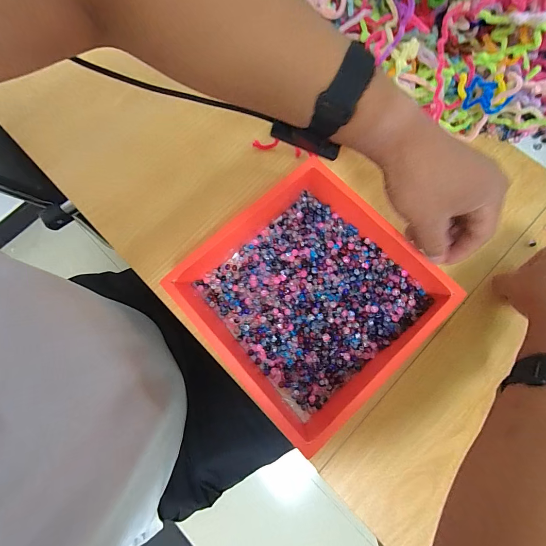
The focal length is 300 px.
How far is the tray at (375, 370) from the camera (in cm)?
34.9
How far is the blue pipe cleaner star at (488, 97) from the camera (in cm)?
39.7
